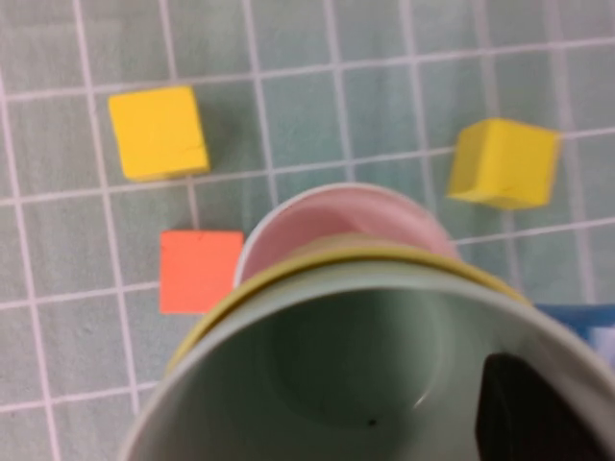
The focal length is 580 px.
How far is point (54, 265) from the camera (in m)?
0.279
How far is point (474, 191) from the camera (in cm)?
28.2
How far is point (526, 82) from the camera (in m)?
0.316
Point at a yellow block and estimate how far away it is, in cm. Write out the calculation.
Position in the image: (157, 125)
Endpoints: (151, 91), (166, 177)
Apparent size = √((166 - 151)² + (177 - 91)²) = 87 px
True size ≈ 3.6 cm
Depth = focal length × true size / apparent size = 580 × 3.6 / 87 = 24.0 cm
